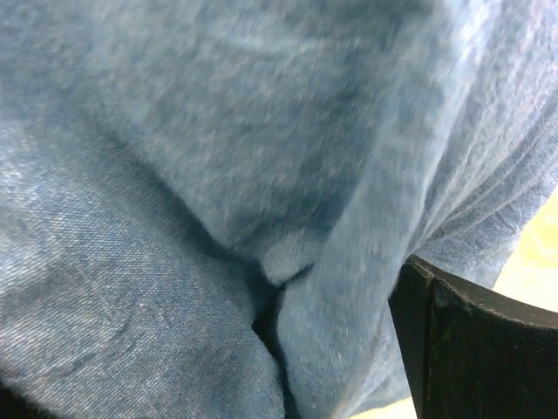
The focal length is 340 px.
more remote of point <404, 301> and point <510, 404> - Point <404, 301>
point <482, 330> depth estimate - 7.3 cm
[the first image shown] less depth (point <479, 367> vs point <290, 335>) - Point <479, 367>
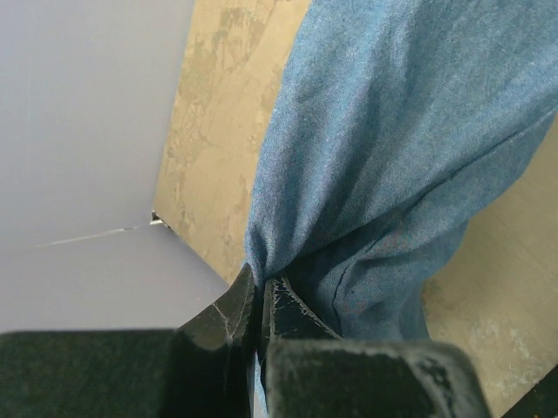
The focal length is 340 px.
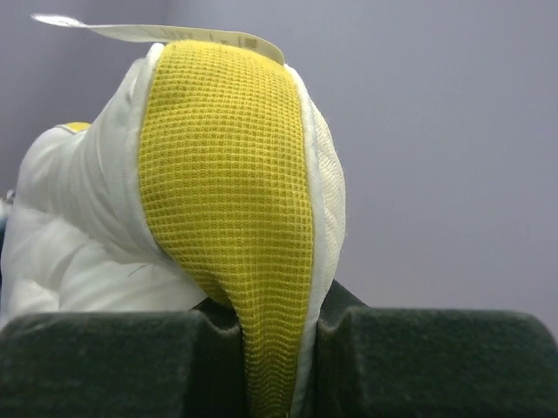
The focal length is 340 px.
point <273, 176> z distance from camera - 7.3 cm
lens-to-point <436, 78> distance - 48.8 cm
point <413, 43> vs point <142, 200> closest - Point <142, 200>
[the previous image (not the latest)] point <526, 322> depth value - 35.9 cm
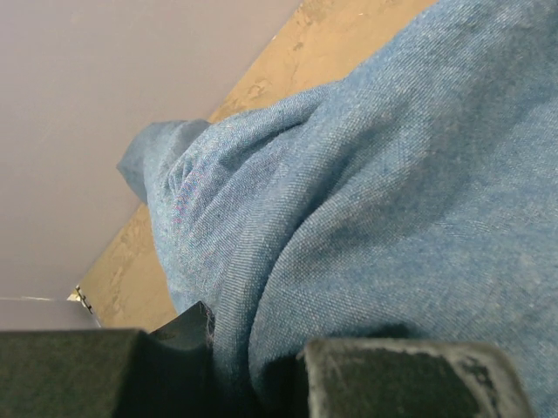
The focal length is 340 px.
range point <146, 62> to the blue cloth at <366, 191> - 61.9 cm
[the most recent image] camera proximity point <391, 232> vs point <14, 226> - Point <391, 232>
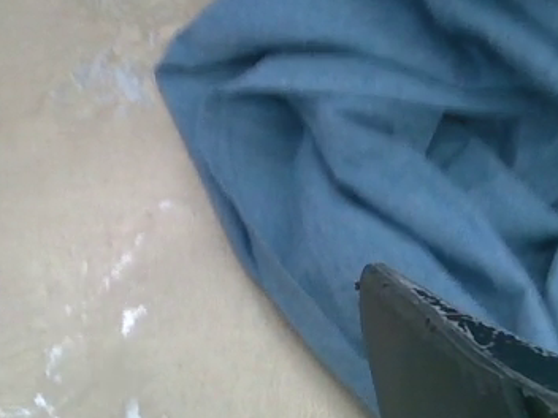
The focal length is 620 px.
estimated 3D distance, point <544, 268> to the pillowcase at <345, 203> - 8.1 cm
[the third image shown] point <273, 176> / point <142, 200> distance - 3.2 cm
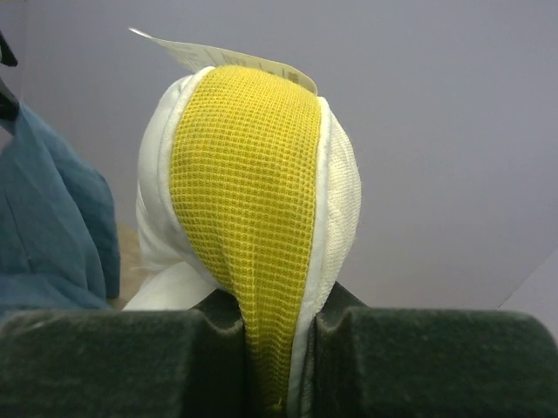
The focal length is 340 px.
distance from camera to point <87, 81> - 76.7 cm
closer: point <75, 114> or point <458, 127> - Point <458, 127>
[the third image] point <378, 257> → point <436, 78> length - 29.3 cm
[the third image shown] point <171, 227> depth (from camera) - 7.7 cm
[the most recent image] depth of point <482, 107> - 58.8 cm
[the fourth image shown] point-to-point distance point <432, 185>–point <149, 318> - 67.8 cm
